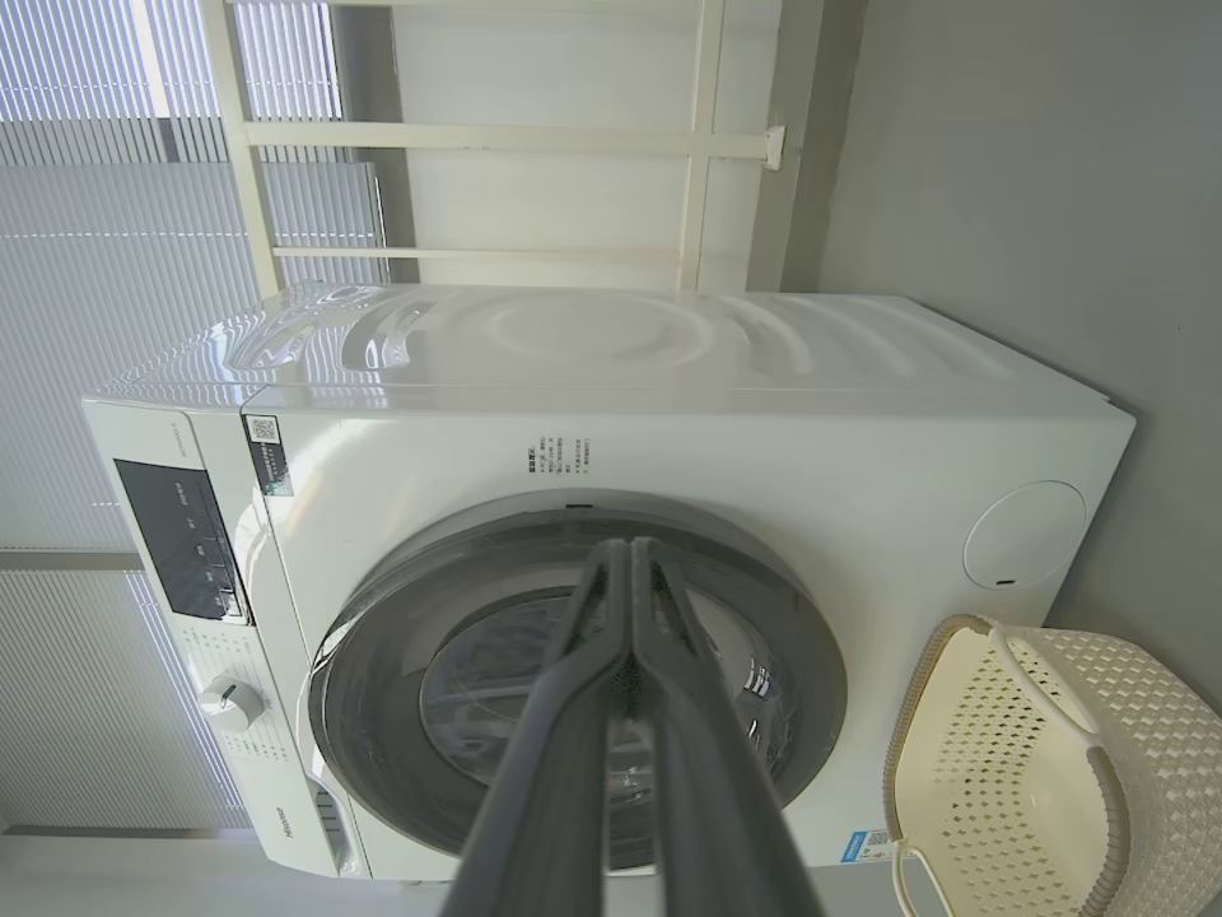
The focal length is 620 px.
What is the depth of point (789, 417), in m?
0.426
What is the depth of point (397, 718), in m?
0.530
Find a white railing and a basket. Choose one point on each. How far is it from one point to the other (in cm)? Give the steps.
White railing: at (698, 144), depth ≈ 97.5 cm
Basket: at (1077, 787), depth ≈ 53.3 cm
Offset across the image ≈ 82.9 cm
Depth offset = 97.5 - 53.3 = 44.2 cm
Distance = √(offset across the image² + depth offset²) = √(82.9² + 44.2²) = 93.9 cm
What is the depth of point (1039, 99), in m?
0.568
